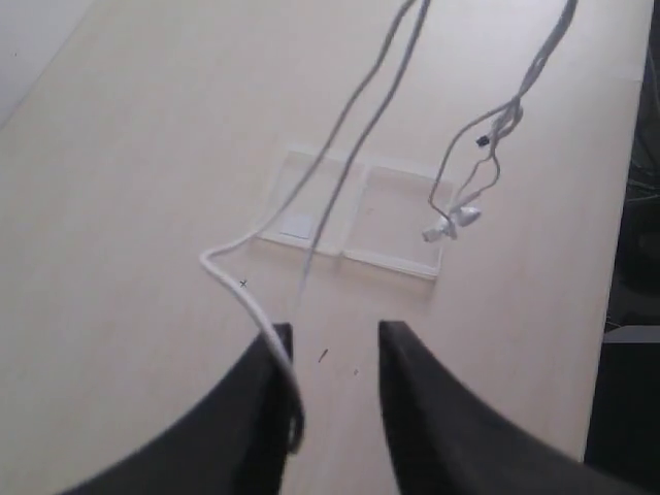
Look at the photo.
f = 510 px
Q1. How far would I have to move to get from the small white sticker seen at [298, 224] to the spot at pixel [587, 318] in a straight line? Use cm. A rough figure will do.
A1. 27 centimeters

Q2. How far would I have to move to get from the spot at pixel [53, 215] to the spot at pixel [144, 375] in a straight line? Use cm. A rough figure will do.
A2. 23 centimeters

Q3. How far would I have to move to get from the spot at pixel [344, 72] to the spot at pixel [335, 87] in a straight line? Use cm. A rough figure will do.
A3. 2 centimeters

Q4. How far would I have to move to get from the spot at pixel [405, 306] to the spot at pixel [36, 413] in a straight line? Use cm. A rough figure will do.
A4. 35 centimeters

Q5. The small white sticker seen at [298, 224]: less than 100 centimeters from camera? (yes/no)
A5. yes

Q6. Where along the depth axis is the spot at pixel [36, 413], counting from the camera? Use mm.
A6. 469 millimeters

